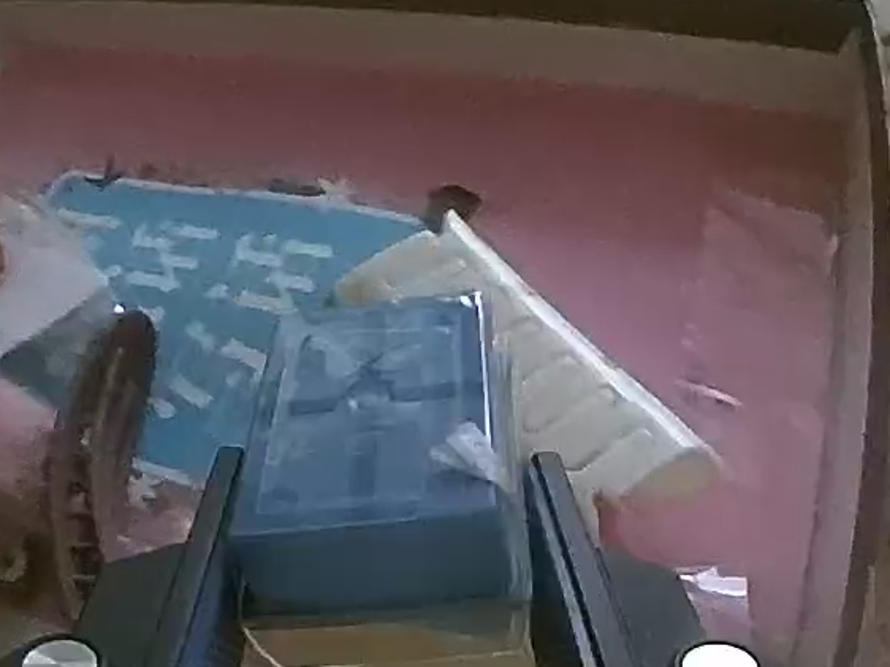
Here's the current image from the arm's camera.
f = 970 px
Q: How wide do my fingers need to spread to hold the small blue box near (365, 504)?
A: Approximately 28 mm.
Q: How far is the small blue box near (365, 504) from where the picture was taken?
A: That's 97 mm.
